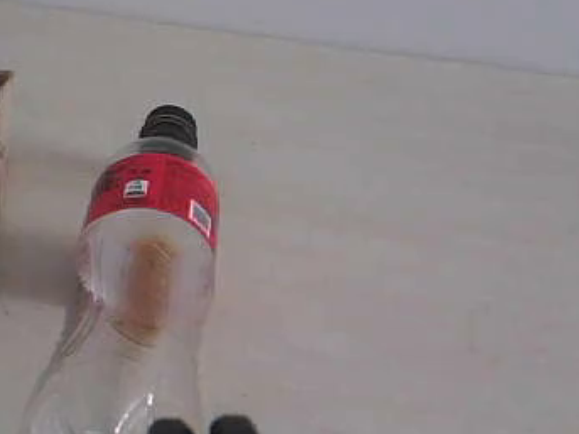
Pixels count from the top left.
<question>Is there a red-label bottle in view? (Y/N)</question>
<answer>Y</answer>
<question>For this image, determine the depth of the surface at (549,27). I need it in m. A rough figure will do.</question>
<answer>0.65 m</answer>
